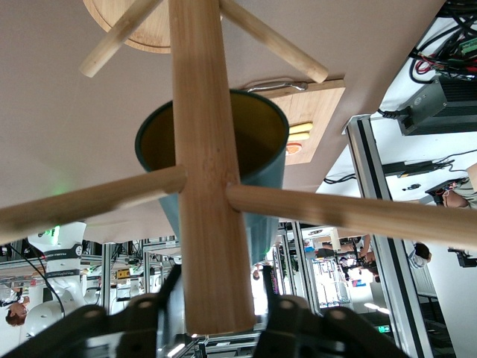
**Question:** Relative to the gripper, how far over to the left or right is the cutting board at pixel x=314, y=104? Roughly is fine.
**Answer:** 13 cm to the right to line up with the cutting board at pixel x=314, y=104.

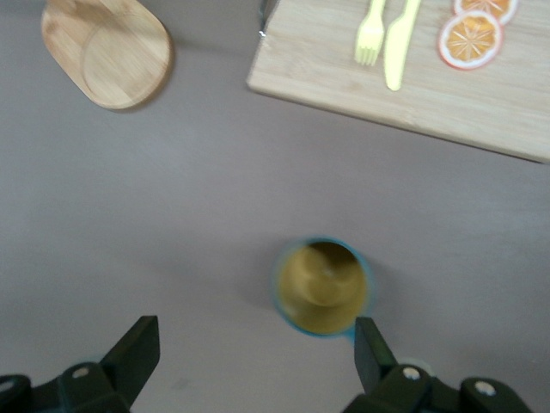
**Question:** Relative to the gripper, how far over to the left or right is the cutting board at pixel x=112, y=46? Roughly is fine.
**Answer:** 21 cm to the left to line up with the cutting board at pixel x=112, y=46.

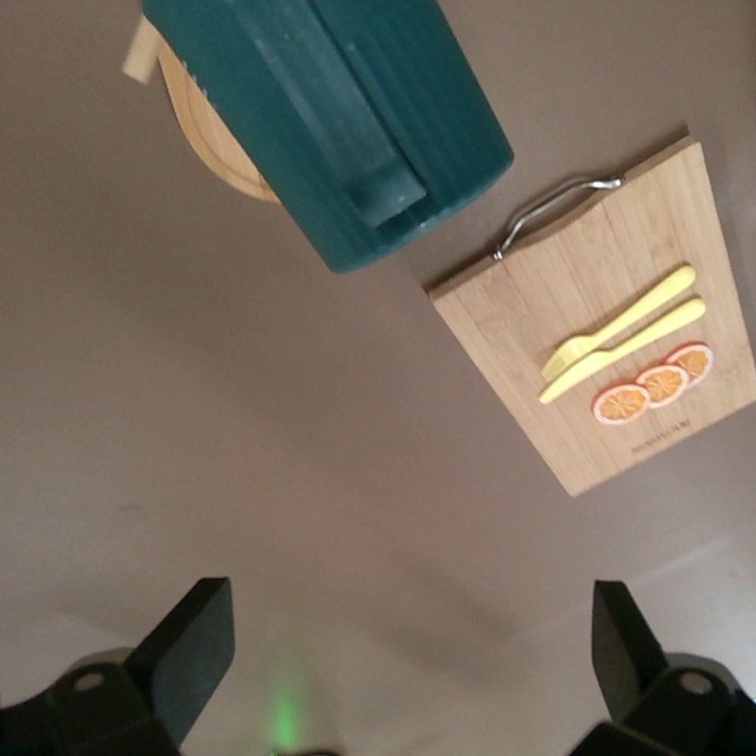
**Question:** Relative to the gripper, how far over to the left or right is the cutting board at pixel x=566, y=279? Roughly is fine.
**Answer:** 11 cm to the right to line up with the cutting board at pixel x=566, y=279.

